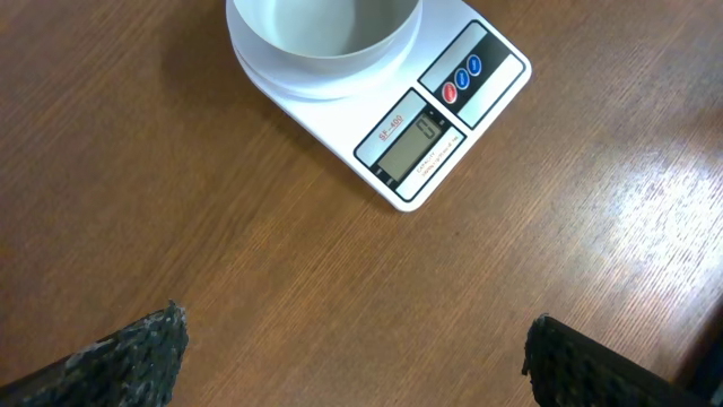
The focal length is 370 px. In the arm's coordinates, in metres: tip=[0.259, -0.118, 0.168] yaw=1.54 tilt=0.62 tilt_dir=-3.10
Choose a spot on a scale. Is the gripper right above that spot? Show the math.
Scale: at (400, 114)
Spot straight below the gripper: (372, 289)
Error right in the image ≈ 0.020 m
Error up in the image ≈ 0.128 m
Image right, in the arm's axes = (cos(yaw), sin(yaw)) = (cos(1.54), sin(1.54)) = (0.031, 1.000)
Image up, in the arm's axes = (-sin(yaw), cos(yaw)) = (-1.000, 0.031)
Move = error right × image right + error up × image up = 0.020 × (0.031, 1.000) + 0.128 × (-1.000, 0.031) = (-0.127, 0.024) m
Target = tip + move = (0.259, -0.118) + (-0.127, 0.024) = (0.132, -0.094) m
Length of the move = √((-0.127)² + 0.024²) = 0.129 m
Lined up (within 0.02 m)? 0.129 ≥ 0.02, so no
